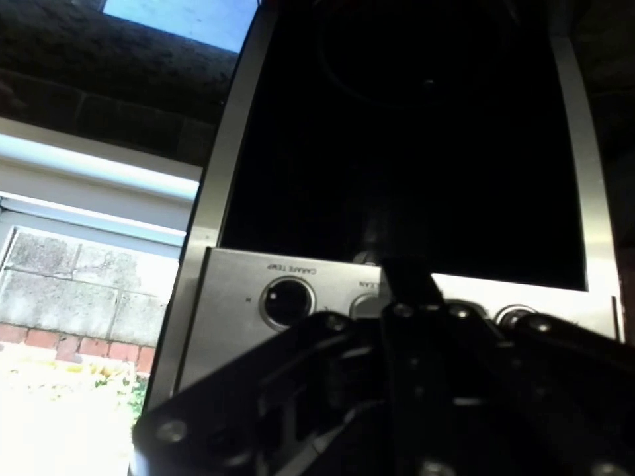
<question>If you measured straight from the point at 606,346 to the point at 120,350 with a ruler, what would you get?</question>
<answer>50.9 cm.</answer>
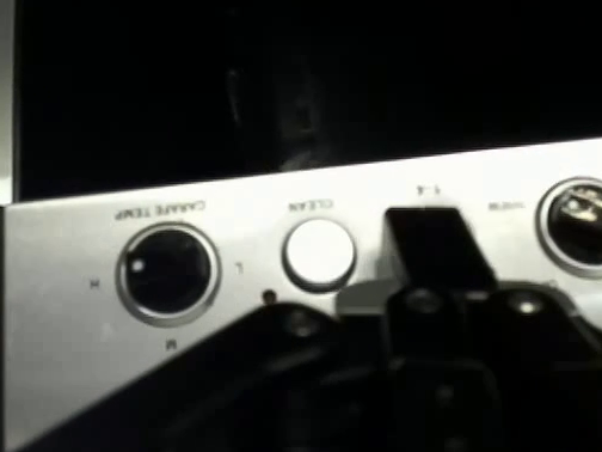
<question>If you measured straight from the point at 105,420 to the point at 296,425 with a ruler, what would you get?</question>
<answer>3.1 cm.</answer>
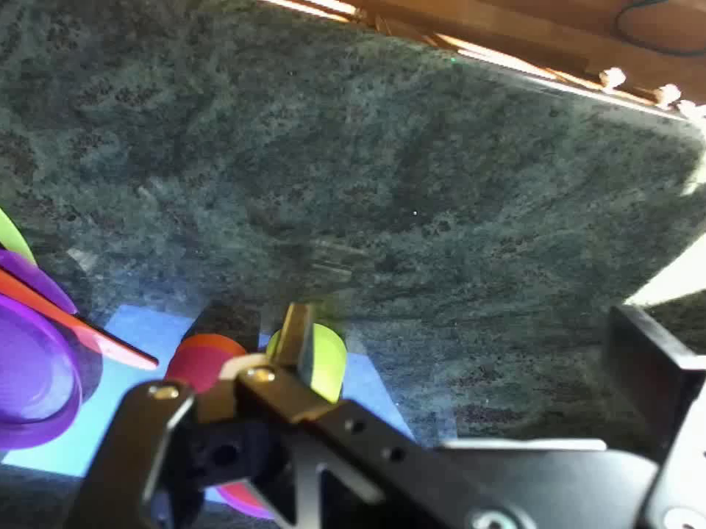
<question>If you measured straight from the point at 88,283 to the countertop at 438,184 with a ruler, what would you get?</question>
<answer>31.8 cm.</answer>
